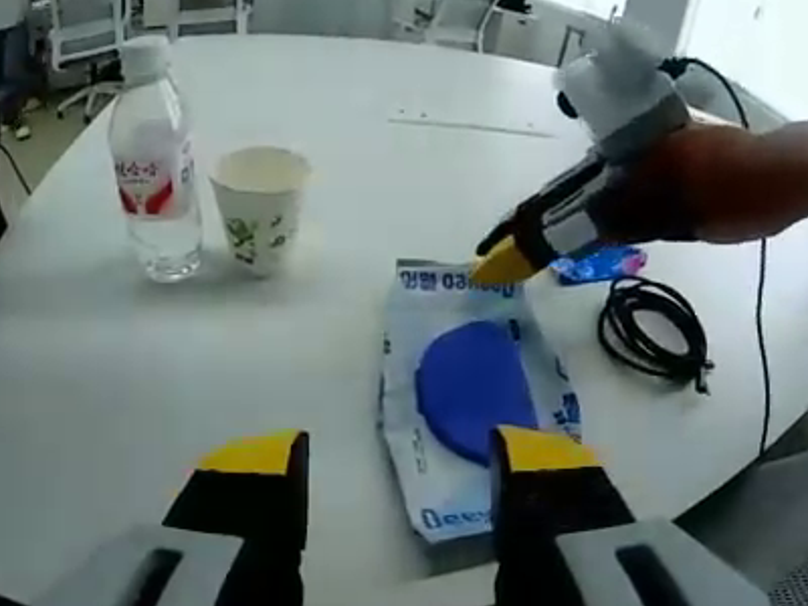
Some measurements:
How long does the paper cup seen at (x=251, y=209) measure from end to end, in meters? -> 0.089 m
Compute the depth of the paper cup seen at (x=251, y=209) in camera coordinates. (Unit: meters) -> 0.270 m
